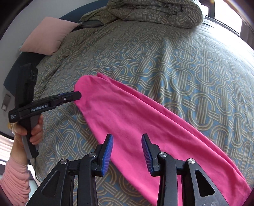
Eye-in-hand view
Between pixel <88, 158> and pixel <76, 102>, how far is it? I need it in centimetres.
about 20.5 centimetres
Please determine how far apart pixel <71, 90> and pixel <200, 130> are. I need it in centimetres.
about 38.0 centimetres
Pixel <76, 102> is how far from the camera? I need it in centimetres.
about 23.6 centimetres
